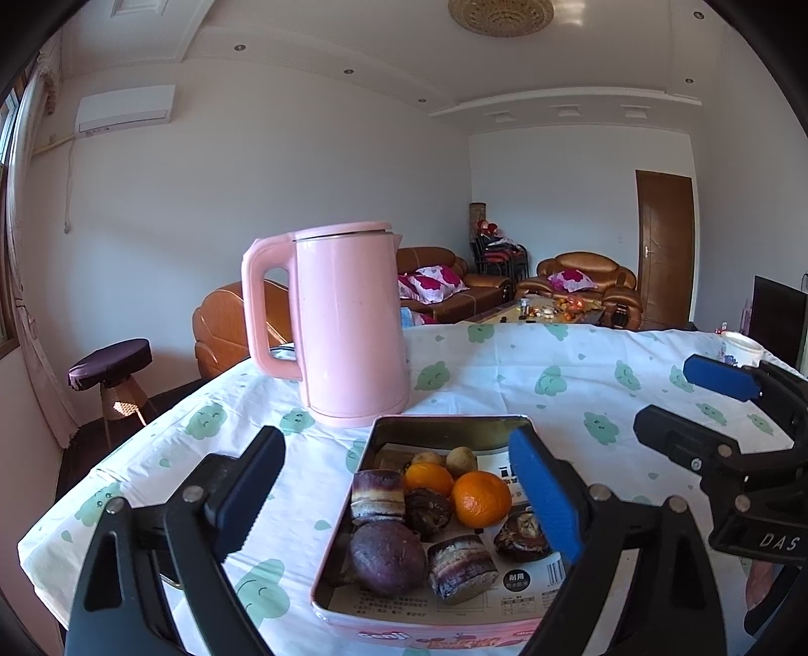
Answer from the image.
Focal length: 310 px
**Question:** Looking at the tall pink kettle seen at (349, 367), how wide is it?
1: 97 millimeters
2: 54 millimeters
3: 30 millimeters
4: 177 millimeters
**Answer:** 4

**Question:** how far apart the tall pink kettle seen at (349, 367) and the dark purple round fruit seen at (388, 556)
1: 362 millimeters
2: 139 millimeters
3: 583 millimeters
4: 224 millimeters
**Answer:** 4

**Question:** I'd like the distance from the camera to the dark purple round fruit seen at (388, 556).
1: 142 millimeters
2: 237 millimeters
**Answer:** 1

